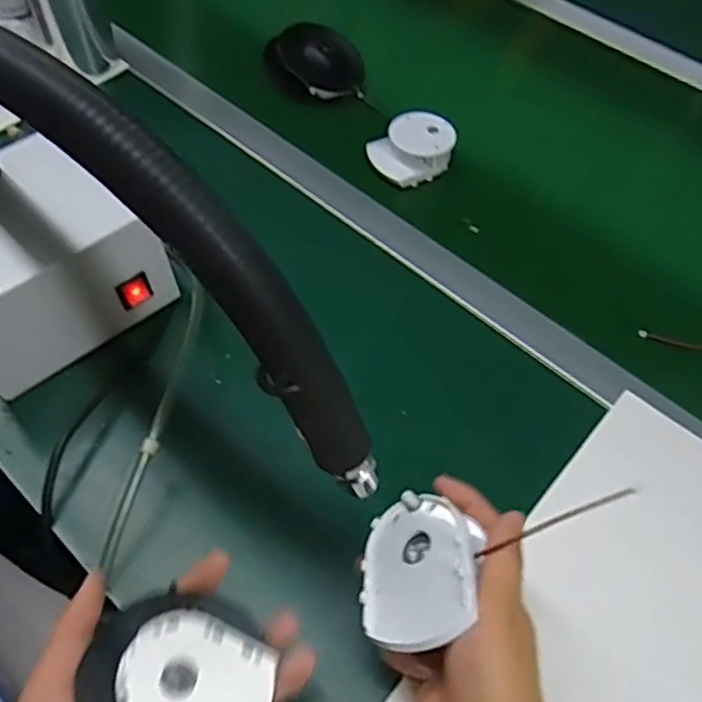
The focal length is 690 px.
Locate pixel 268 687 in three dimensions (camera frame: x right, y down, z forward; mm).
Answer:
(-43, 175, 362)

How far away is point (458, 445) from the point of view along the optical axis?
0.713 m

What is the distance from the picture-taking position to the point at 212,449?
1.700 feet

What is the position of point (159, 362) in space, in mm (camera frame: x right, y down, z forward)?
(-155, 9, 562)

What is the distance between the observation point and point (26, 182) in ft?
1.717

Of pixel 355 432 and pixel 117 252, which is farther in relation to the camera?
pixel 117 252

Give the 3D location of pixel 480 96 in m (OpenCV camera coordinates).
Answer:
(0.192, -0.376, 1.027)

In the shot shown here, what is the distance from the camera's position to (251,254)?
0.279m

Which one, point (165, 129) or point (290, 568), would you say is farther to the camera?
point (165, 129)

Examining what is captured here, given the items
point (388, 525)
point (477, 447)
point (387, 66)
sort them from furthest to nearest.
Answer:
point (387, 66)
point (477, 447)
point (388, 525)

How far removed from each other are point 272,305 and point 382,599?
0.573ft

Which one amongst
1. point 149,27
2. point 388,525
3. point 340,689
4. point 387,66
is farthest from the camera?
point 149,27

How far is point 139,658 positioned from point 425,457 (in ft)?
1.370

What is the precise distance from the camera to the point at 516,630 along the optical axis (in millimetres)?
336

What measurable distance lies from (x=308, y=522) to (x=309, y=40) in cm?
49.7

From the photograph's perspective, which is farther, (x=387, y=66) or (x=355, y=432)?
(x=387, y=66)

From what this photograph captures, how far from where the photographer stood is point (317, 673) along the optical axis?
1.608 ft

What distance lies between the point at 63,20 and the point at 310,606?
61.7 centimetres

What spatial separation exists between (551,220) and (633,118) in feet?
0.584

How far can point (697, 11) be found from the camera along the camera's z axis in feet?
2.897

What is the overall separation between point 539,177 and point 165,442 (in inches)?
29.81

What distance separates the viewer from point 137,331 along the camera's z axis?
1.852 feet

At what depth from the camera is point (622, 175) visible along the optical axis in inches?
39.20
